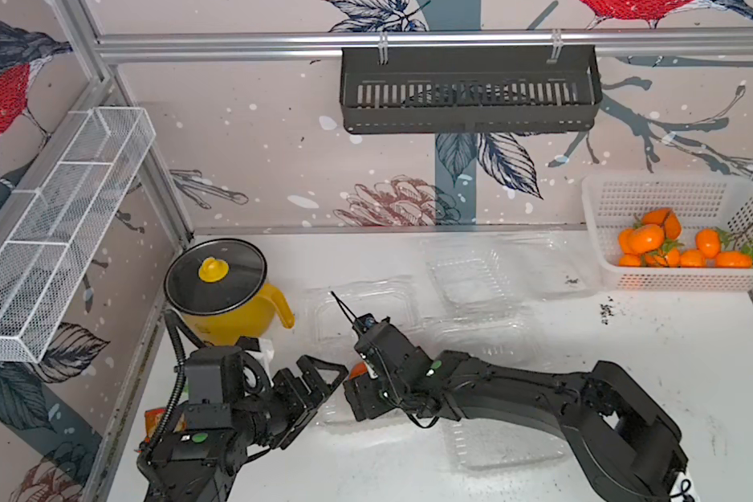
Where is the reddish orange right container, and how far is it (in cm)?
(667, 218), 114.3 cm
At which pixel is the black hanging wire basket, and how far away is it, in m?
(543, 87), 0.956 m
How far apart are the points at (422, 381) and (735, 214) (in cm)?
82.4
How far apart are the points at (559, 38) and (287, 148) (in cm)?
54.0
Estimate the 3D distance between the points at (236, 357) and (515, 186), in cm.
72.6
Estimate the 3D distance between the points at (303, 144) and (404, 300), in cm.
36.0
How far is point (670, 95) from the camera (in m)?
1.051
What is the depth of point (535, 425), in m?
0.621
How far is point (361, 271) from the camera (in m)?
1.131
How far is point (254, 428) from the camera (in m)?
0.701
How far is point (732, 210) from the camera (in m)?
1.202
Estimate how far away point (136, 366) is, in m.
1.085
